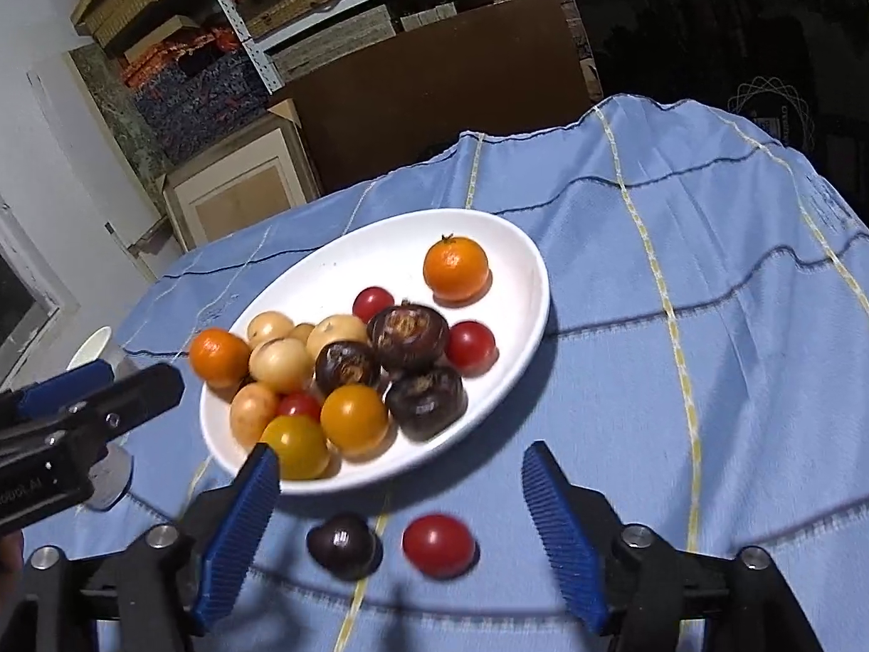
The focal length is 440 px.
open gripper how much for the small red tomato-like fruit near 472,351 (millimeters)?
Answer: ~31 mm
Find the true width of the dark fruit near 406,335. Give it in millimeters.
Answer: ~43 mm
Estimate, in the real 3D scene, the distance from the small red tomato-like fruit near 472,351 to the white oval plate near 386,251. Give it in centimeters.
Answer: ~17 cm
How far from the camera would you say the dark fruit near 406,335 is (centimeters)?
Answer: ~23 cm
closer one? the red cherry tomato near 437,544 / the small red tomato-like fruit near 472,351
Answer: The red cherry tomato
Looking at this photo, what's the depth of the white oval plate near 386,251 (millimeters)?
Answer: ~376 mm
